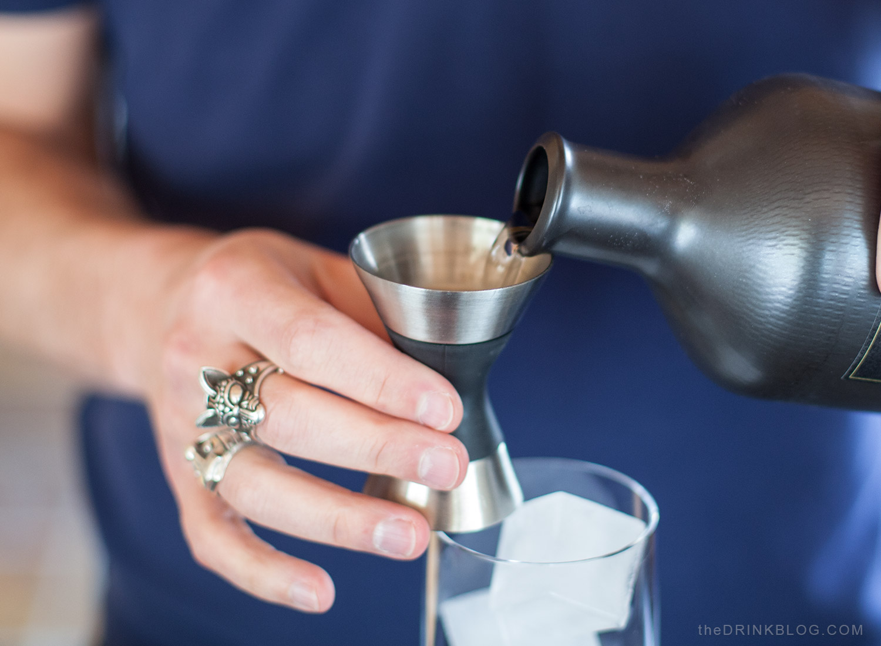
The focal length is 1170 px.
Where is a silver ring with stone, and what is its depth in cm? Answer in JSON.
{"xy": [234, 396], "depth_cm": 38.8}
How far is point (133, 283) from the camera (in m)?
0.502
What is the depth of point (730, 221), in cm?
35.4
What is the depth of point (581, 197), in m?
0.352
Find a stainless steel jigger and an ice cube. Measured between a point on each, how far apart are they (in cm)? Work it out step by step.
Stainless steel jigger: at (450, 345), depth ≈ 35.9 cm
Ice cube: at (560, 578), depth ≈ 34.3 cm
Offset in the image plane ≈ 7.5 cm
Depth offset = 35.9 - 34.3 = 1.6 cm
Distance = sqrt(offset in the image plane^2 + depth offset^2) = sqrt(7.5^2 + 1.6^2) = 7.7 cm
